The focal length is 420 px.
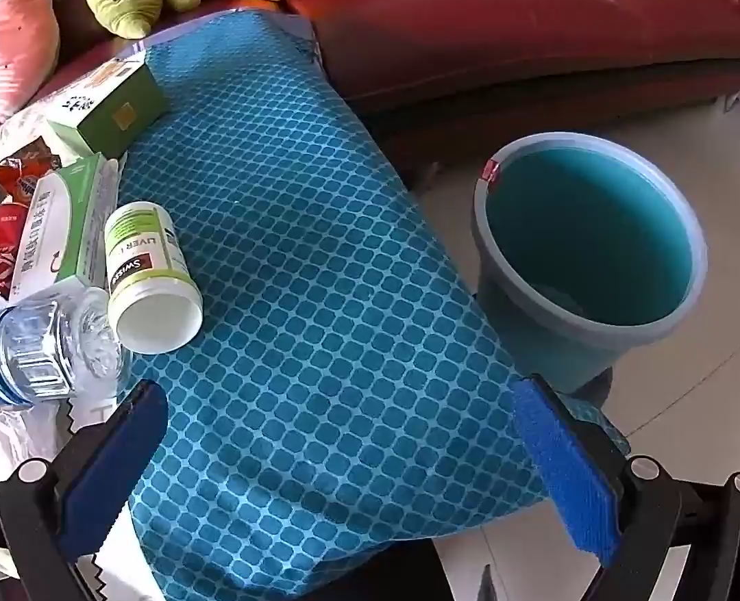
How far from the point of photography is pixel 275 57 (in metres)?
0.393

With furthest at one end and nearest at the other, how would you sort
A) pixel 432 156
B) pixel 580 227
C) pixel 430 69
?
pixel 432 156, pixel 430 69, pixel 580 227

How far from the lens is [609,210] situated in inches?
16.28

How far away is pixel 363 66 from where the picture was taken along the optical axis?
572 millimetres

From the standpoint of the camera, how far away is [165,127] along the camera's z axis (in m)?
0.339

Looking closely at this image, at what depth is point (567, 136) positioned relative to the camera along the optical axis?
376 mm

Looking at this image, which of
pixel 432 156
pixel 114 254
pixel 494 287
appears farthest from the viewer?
pixel 432 156

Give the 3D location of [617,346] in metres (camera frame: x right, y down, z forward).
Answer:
(0.188, 0.038, 0.281)

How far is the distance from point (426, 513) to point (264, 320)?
0.134 metres

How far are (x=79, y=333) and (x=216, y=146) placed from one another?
20.2 cm

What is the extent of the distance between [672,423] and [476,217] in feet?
1.963

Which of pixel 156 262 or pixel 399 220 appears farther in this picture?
pixel 399 220

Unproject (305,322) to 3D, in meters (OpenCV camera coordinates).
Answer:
(-0.035, 0.012, 0.227)

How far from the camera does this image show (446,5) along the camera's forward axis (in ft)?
1.959

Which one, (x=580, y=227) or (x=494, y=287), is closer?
(x=494, y=287)

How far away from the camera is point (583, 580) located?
0.495 metres

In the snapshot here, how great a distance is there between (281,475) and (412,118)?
651mm

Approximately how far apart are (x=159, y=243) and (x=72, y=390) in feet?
0.323

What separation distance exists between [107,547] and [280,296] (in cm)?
17.8

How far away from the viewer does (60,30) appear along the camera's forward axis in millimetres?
681

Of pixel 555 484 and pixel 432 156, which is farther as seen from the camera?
pixel 432 156

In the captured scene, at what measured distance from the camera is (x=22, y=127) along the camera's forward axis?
0.424 metres

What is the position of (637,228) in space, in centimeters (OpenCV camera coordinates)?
(29.7, -7.2, 39.4)
